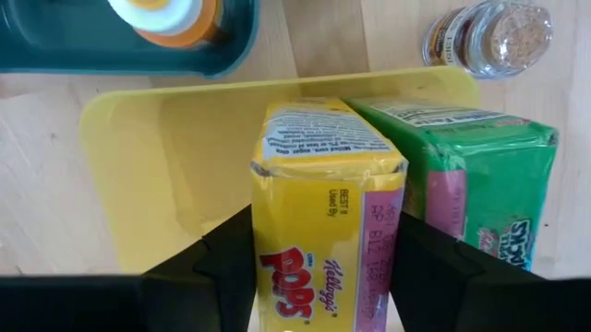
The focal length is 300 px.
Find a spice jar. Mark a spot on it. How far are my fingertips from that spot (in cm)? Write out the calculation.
Where the fingertips would meet: at (323, 216), depth ≈ 10.9 cm
Spice jar: at (488, 36), depth ≈ 14.4 cm
Forward = object depth - fingertip depth = 14.4 - 10.9 = 3.5 cm
Right of the fingertips ≈ 8.3 cm
Down from the fingertips ≈ -8.1 cm
Straight-line distance = √(forward² + right² + down²) = √(3.5² + 8.3² + (-8.1)²) = 12.1 cm
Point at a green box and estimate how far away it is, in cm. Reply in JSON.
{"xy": [462, 175], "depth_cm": 8.8}
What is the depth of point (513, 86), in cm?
21.0
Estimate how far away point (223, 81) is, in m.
0.19
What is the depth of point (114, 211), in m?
0.22
